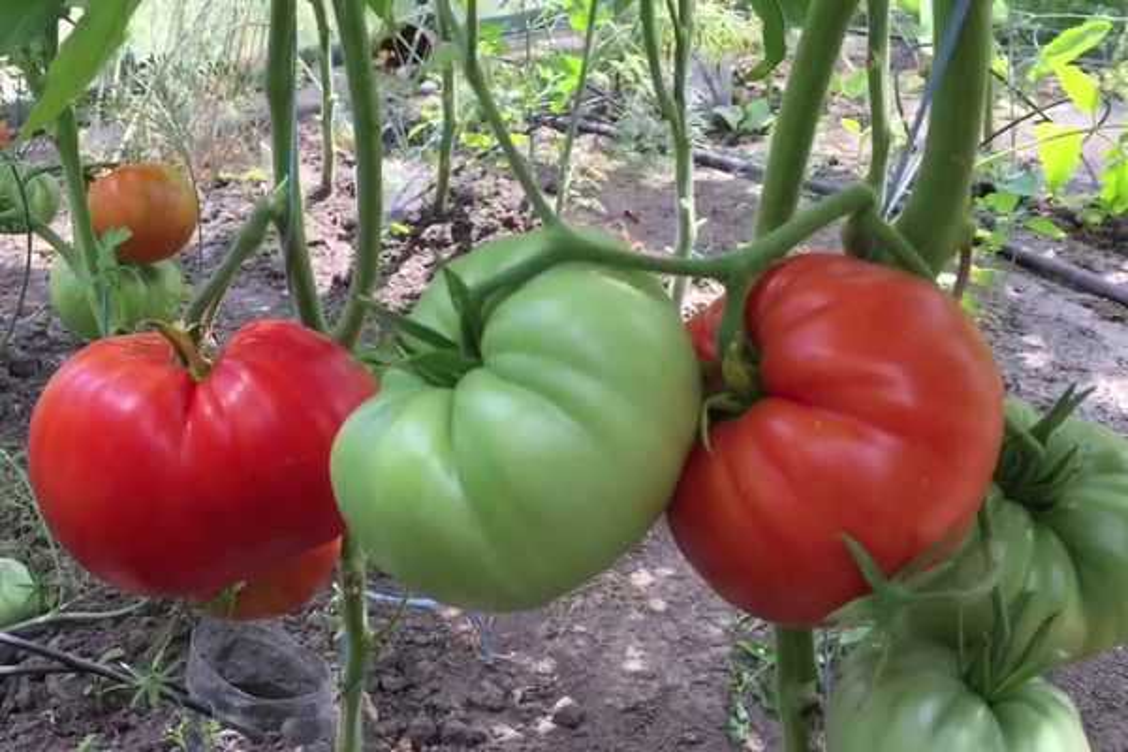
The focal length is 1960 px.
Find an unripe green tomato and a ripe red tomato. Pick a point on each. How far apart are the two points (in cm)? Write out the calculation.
Unripe green tomato: pixel (125, 297), depth ≈ 113.3 cm
Ripe red tomato: pixel (841, 438), depth ≈ 49.7 cm
Offset in the image plane ≈ 33.0 cm
Depth offset = 113.3 - 49.7 = 63.6 cm
Distance = √(offset in the image plane² + depth offset²) = √(33.0² + 63.6²) = 71.7 cm
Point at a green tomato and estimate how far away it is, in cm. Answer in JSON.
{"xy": [523, 438], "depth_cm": 49.3}
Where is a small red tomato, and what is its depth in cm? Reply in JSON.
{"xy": [145, 209], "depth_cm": 110.3}
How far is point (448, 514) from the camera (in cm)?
49.4
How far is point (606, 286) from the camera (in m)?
0.50
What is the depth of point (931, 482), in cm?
49.7
